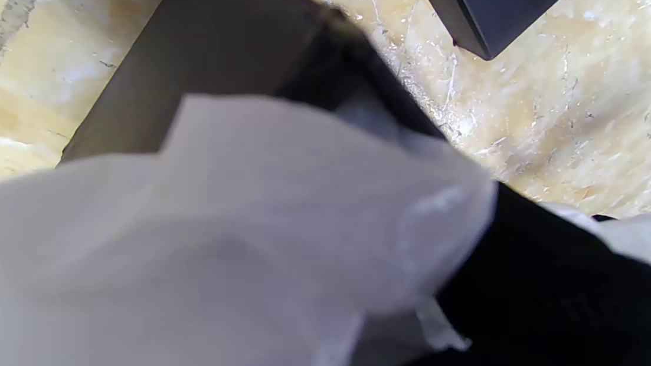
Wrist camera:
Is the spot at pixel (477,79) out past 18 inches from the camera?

no

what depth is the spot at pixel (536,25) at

About 8.9 inches.

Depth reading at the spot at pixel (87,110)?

About 6.8 inches from the camera.

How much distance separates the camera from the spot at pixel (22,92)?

6.2 inches.

